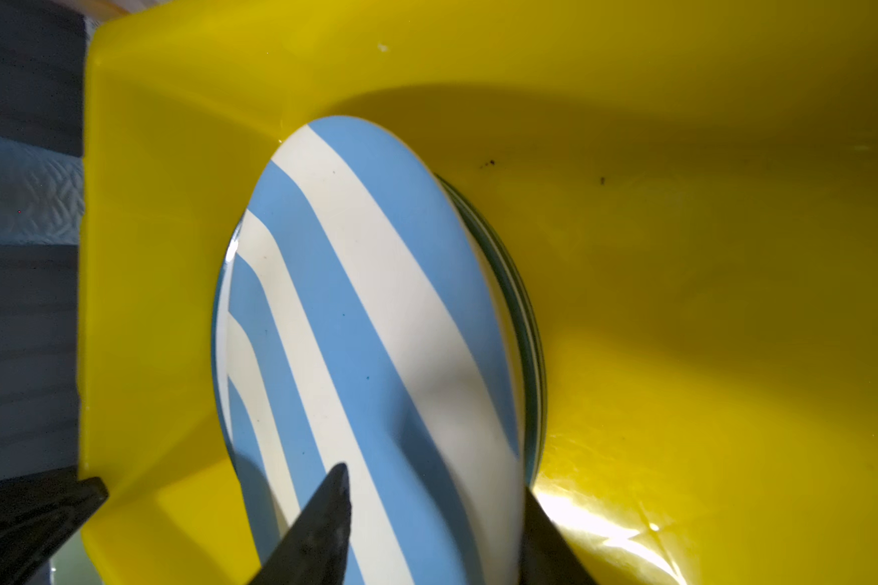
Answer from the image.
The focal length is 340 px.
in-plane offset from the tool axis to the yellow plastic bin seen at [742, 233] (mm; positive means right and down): (+107, -54)
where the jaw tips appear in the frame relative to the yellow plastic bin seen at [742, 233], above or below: below
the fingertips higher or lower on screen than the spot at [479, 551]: higher
